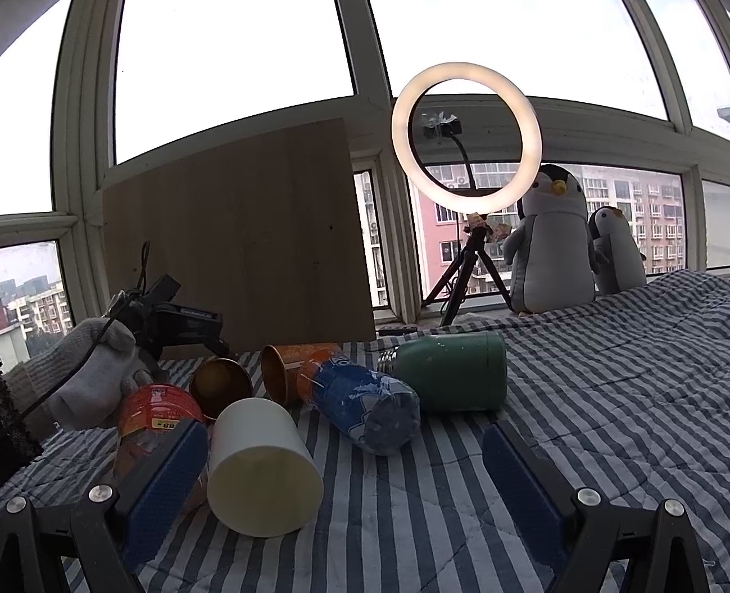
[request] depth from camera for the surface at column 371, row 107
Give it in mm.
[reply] 602 mm
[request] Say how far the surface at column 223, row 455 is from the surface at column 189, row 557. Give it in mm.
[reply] 87 mm
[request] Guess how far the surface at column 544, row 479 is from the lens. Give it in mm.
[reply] 70 mm
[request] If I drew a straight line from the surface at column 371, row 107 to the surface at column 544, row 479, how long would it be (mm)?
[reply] 674 mm
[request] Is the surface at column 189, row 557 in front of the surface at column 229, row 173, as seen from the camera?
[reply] yes
